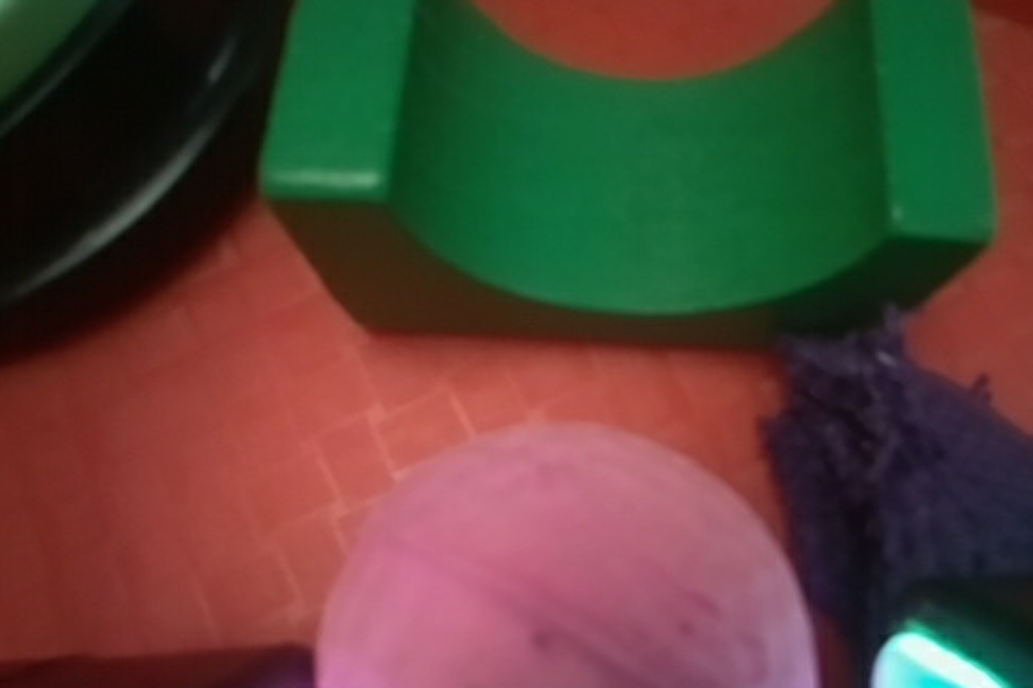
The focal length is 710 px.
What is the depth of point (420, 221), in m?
0.061
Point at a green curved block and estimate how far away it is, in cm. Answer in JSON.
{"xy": [636, 152], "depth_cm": 7.5}
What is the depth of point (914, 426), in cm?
6.7
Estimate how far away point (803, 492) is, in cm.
7.6
